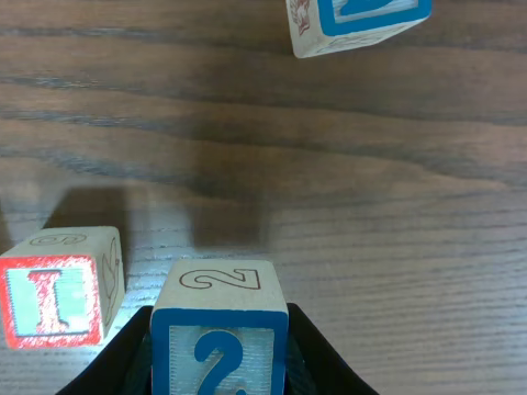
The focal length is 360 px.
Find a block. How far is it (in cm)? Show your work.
Pixel: (220, 308)
Opposite edges: (152, 327), (287, 327)
Span in the image = 287 - 152 = 135 px
Physical span ~ 2.8 cm
Distance = focal length * physical span / span in the image = 360 * 2.8 / 135 = 7.5 cm
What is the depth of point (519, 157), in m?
0.13
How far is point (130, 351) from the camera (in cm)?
6.8
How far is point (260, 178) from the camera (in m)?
0.13
